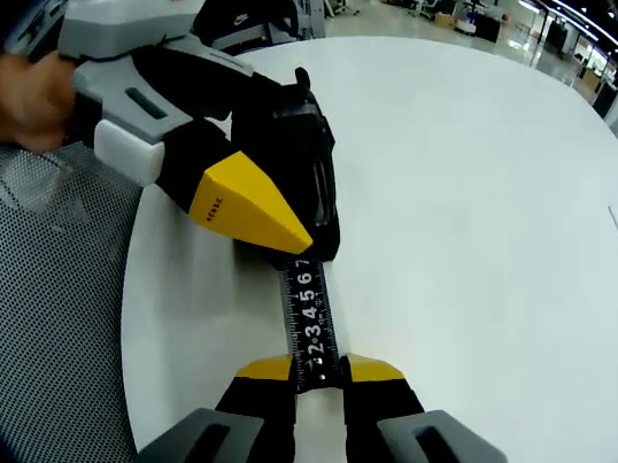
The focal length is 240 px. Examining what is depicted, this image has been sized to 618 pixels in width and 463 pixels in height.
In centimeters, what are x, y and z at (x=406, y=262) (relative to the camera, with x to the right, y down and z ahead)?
(6.1, 1.9, 14.5)

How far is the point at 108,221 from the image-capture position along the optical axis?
0.177 m

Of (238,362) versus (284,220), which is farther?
(238,362)

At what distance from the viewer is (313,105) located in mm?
100

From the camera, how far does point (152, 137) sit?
0.218 feet

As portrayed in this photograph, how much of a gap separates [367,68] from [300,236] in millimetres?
300

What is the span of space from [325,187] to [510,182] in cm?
19.2

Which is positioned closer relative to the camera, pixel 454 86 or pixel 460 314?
pixel 460 314

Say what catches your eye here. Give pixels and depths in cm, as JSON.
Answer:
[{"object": "case", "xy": [288, 166], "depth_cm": 10.1}, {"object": "blade", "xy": [308, 324], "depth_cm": 11.4}]

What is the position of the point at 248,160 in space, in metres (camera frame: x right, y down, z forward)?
(-0.023, -0.027, 0.087)

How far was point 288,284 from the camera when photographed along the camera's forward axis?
0.404 ft

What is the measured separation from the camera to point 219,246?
0.164m

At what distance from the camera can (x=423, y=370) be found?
0.367ft

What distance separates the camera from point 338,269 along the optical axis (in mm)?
147

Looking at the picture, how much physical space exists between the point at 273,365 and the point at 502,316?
14.6 cm

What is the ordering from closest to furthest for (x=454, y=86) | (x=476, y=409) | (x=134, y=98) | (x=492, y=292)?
1. (x=134, y=98)
2. (x=476, y=409)
3. (x=492, y=292)
4. (x=454, y=86)

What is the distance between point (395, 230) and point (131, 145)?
153mm

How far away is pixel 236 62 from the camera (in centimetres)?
13.1
